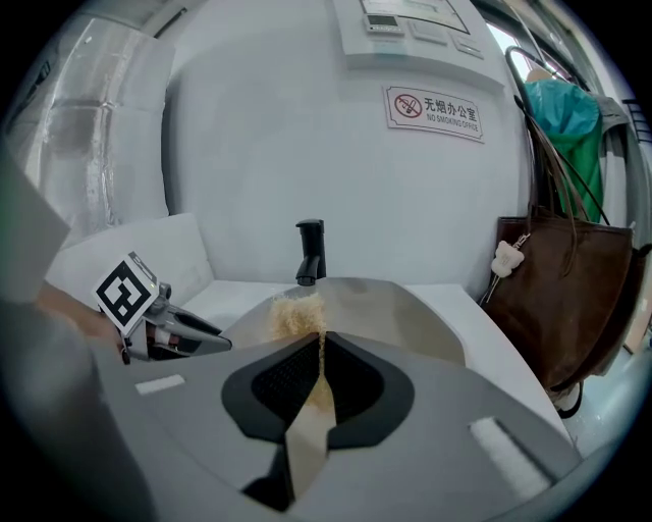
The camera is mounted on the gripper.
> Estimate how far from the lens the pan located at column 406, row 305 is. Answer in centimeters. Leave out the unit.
17.7
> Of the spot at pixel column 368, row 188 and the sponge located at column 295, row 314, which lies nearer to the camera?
sponge located at column 295, row 314
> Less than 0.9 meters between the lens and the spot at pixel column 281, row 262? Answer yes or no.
Yes
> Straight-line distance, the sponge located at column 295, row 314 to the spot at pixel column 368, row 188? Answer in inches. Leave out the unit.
11.7
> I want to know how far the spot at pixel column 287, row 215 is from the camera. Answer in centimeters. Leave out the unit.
35.7
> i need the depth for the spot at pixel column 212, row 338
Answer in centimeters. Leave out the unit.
16.7
